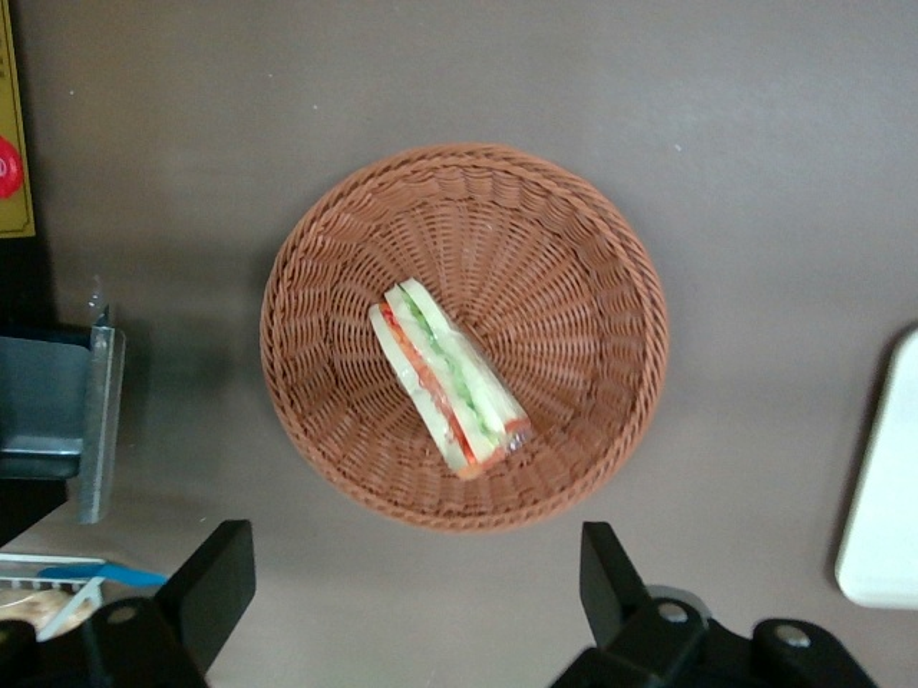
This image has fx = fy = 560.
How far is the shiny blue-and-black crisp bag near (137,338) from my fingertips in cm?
I don't see the shiny blue-and-black crisp bag anywhere in the frame.

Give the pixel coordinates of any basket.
(603,301)

